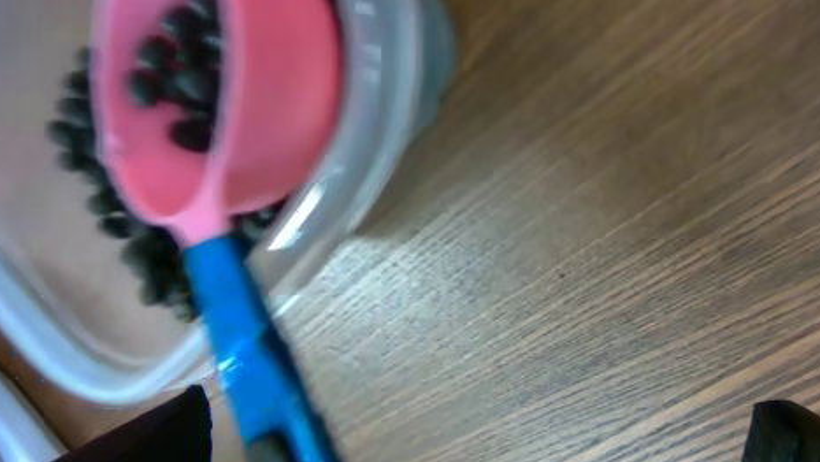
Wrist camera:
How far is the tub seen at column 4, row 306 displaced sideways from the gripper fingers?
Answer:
0.14m to the left.
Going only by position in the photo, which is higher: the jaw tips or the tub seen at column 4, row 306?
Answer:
The tub seen at column 4, row 306.
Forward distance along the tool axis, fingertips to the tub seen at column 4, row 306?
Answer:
0.06m.
